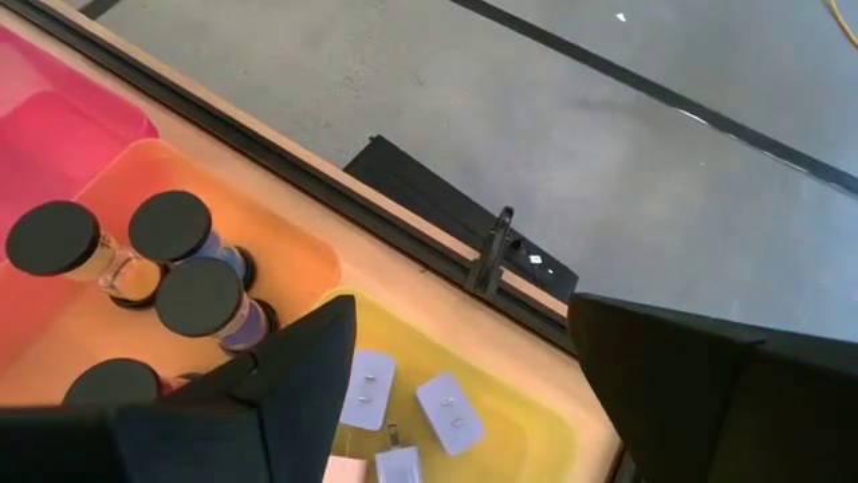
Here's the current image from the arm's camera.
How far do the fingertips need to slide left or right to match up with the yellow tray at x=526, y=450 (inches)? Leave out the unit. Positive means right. 2.4
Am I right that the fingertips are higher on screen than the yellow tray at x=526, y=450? yes
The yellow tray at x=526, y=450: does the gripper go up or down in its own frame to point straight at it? down
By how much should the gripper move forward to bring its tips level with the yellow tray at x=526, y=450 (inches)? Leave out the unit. 5.9
